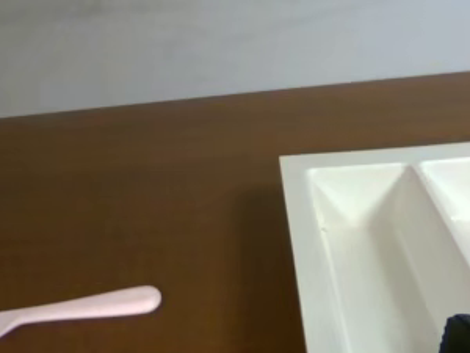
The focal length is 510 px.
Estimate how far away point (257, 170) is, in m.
0.45
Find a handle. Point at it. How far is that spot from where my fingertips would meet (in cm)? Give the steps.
Where the fingertips would meet: at (197, 344), depth ≈ 9.5 cm
Handle: at (129, 302), depth ≈ 33.2 cm
Forward = object depth - fingertip depth = 33.2 - 9.5 = 23.7 cm
Right of the fingertips ≈ -4.7 cm
Down from the fingertips ≈ 5.6 cm
Straight-line distance = sqrt(forward^2 + right^2 + down^2) = sqrt(23.7^2 + (-4.7)^2 + 5.6^2) = 24.8 cm
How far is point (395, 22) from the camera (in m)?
0.56
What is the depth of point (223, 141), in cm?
50.8
